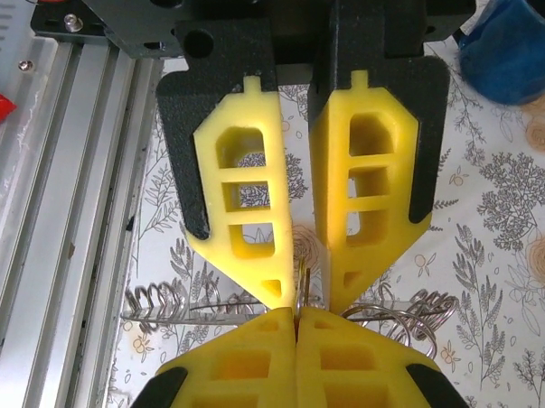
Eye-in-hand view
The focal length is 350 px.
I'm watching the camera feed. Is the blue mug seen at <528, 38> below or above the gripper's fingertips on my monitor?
Above.

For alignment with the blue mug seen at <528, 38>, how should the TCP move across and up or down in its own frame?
Right by 16.2 cm and up by 6.6 cm.

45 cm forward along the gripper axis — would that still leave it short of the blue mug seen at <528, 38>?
Nope.

